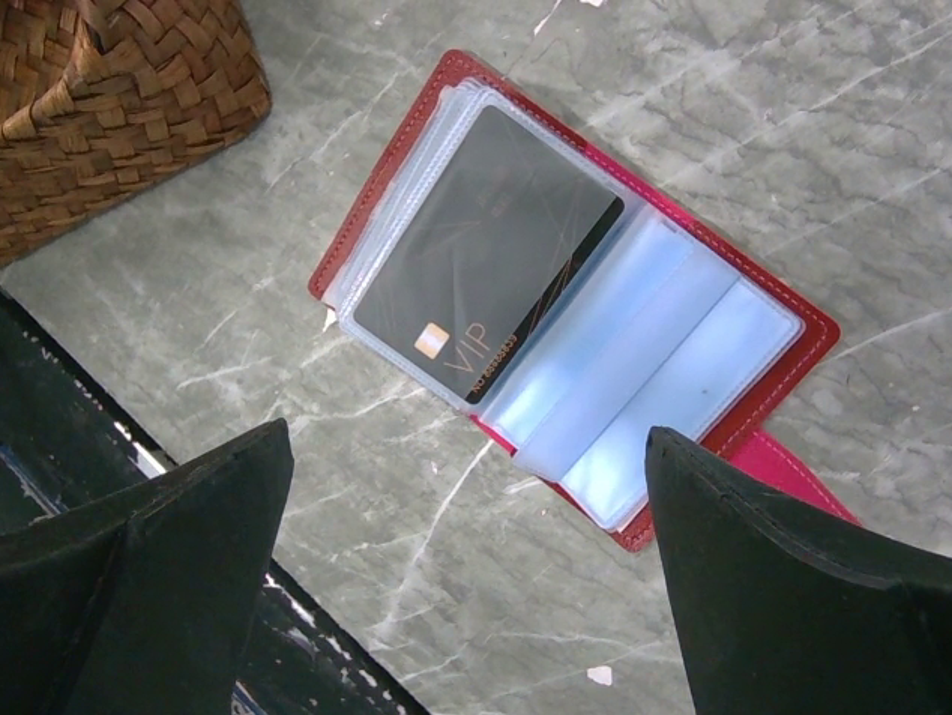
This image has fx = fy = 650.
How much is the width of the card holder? Around 0.101 meters.
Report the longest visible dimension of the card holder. Around 0.161 meters.
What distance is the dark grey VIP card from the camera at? Around 0.213 meters.
